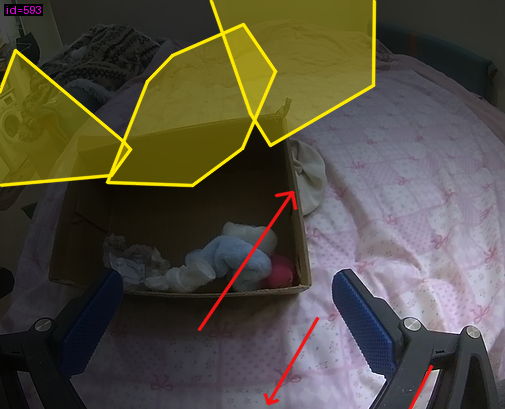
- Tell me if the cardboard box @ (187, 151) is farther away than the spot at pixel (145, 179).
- no
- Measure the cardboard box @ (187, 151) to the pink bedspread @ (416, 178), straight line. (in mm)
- 376 mm
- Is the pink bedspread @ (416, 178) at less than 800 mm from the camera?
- yes
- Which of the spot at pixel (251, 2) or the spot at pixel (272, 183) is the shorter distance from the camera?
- the spot at pixel (272, 183)
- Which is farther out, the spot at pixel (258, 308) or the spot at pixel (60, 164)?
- the spot at pixel (60, 164)
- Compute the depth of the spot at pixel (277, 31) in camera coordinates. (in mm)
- 1233 mm
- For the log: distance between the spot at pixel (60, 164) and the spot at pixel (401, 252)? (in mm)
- 672 mm
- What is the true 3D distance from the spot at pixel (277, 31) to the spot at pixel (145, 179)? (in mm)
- 1347 mm
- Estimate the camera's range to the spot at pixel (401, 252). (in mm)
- 288 mm
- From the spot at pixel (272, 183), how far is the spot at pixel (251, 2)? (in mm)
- 1627 mm
